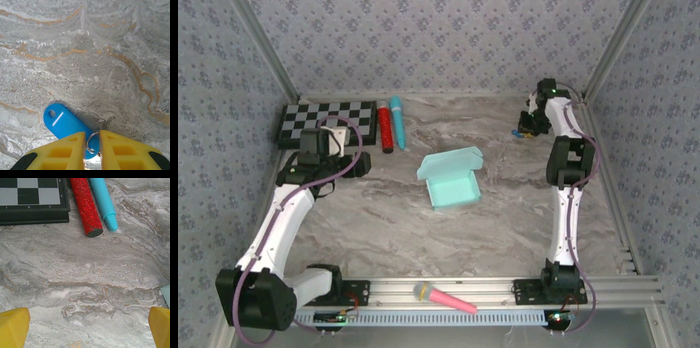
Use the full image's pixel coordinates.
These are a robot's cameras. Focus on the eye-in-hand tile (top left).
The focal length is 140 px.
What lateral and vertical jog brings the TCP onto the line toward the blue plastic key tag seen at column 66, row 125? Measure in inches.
0.7 to the left; 0.1 up
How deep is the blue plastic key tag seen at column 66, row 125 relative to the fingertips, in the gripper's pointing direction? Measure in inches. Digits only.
0.3
